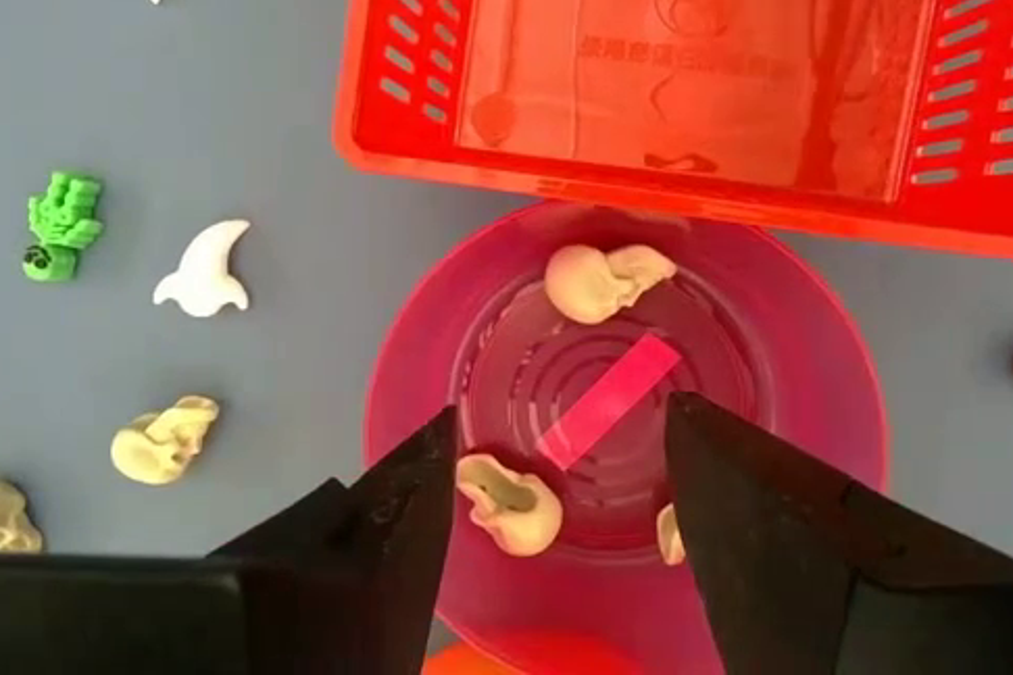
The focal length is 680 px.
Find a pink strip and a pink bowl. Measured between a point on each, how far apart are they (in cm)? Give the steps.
Pink strip: pixel (647, 363), depth ≈ 19.3 cm
Pink bowl: pixel (484, 353), depth ≈ 19.9 cm
Difference in the image plane ≈ 4.7 cm
Depth difference = 19.9 − 19.3 = 0.6 cm
Straight-line distance = √(difference in the image plane² + depth difference²) = √(4.7² + 0.6²) = 4.7 cm
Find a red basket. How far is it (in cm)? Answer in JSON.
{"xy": [836, 80], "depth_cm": 18.1}
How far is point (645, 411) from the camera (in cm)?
19.5
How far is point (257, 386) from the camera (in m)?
0.213
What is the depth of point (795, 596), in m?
0.067
